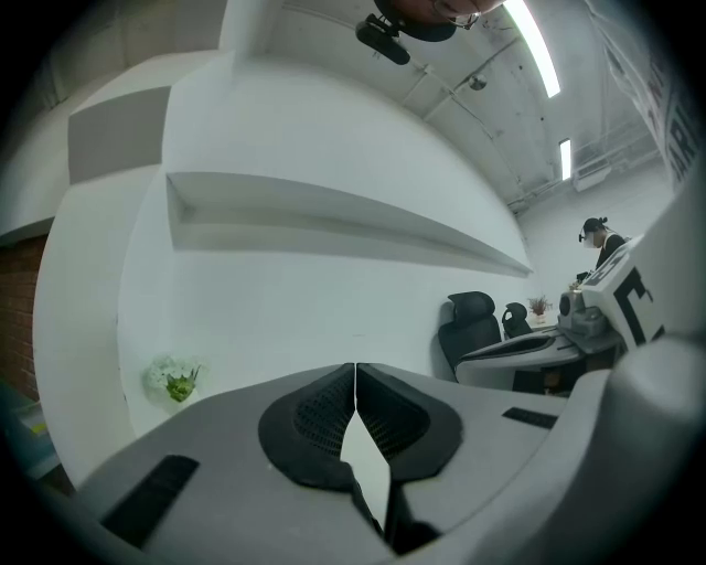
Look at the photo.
So how far is the surface at [301, 192] from the surface at [330, 356]?
19.9 inches
From this vantage point, how far off is the surface at [376, 332]?
23.1 inches
Could you estimate how far the surface at [301, 192] is from the camera?
17.6 inches
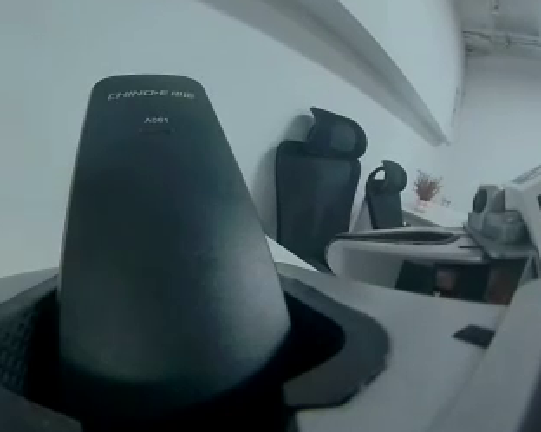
So how far is the surface at [70, 35] from the surface at [153, 70]?
8.4 inches
From this vantage point, how far off is the surface at [326, 217]?
45.1 inches
Could you estimate how far the surface at [333, 139] is from the camera?
40.9 inches
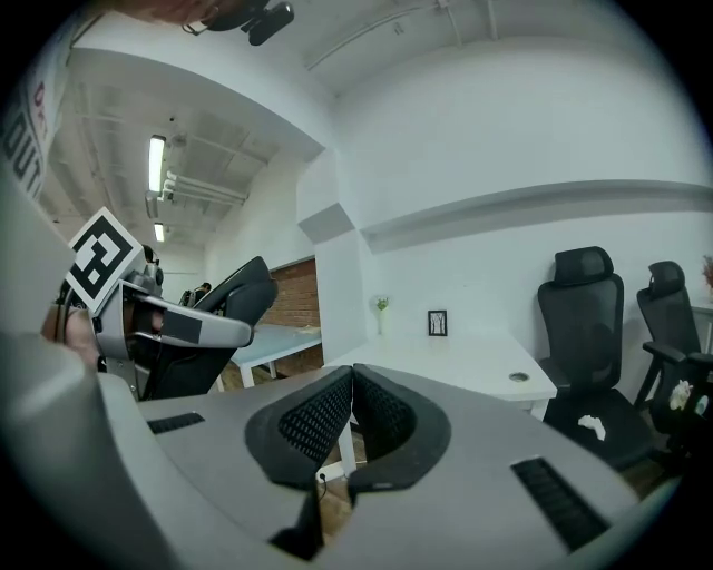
So how far is the surface at [394, 169] from the surface at [210, 252]?
198.5 inches
From this vantage point, how far off is the surface at [359, 184]?
42.4 inches
Could you estimate how far the surface at [347, 256] is from the camera?
43.3 inches
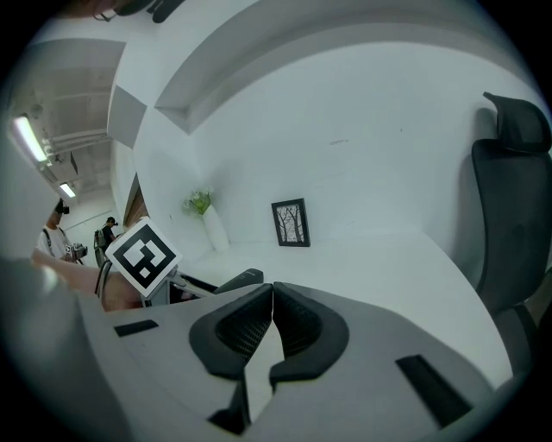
So how far is the surface at [336, 221] from the surface at [194, 243]?
21.7 inches
From this vantage point, how far off is the surface at [278, 256]?
15.6 inches
Could you estimate how far the surface at [247, 215] is from the camera?
19.6 inches
